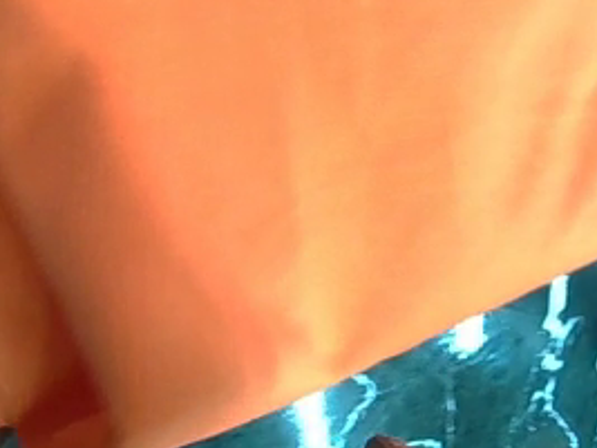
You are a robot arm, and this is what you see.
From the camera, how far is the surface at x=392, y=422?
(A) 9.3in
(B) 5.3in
(A)
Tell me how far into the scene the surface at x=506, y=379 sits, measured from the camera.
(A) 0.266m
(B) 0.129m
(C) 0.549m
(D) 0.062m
(A)
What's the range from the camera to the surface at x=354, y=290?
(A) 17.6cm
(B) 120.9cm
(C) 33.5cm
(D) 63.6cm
(A)
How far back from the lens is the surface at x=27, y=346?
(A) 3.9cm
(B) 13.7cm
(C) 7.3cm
(B)
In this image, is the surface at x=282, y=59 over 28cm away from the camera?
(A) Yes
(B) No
(B)
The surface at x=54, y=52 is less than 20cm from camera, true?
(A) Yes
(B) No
(A)
